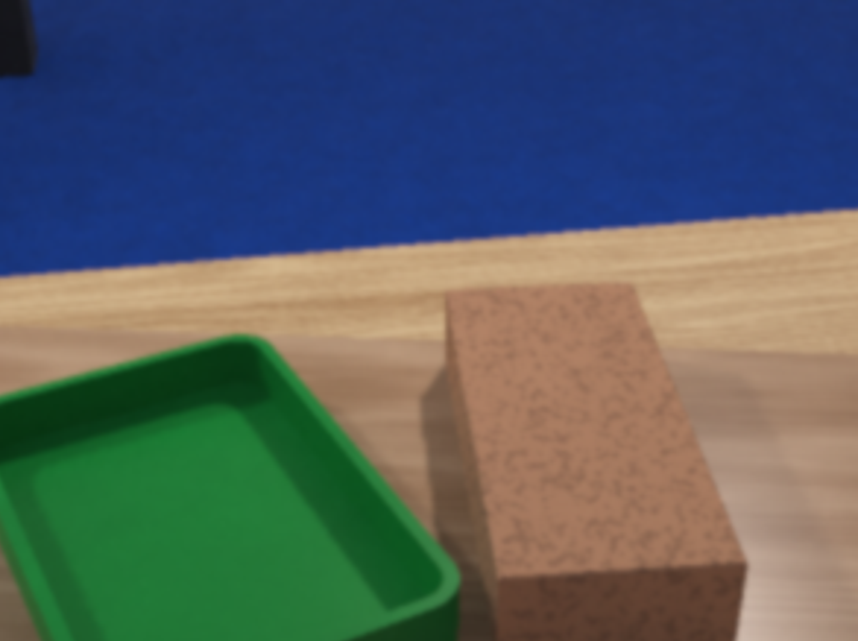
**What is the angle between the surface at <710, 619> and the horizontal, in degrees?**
90

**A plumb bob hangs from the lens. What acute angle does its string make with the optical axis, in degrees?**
59

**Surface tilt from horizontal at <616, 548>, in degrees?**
0

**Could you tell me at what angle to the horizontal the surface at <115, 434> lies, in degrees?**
0

